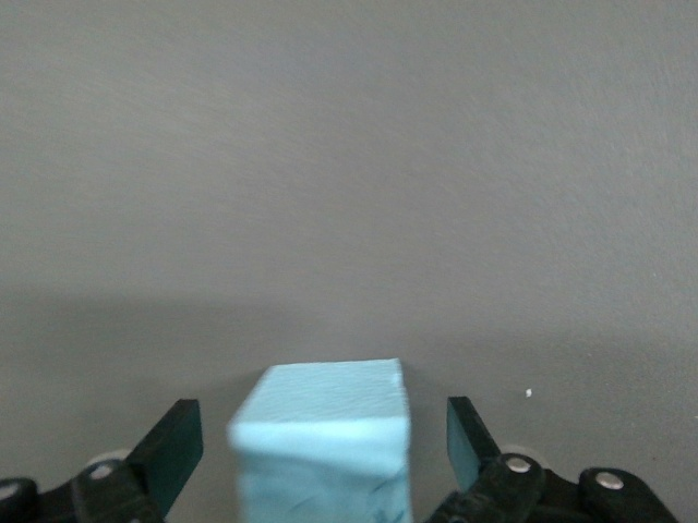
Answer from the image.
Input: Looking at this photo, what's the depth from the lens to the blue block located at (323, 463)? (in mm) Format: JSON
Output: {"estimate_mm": 135}
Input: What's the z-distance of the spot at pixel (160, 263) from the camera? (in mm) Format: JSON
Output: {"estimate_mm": 188}
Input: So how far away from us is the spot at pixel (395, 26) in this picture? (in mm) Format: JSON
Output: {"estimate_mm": 176}
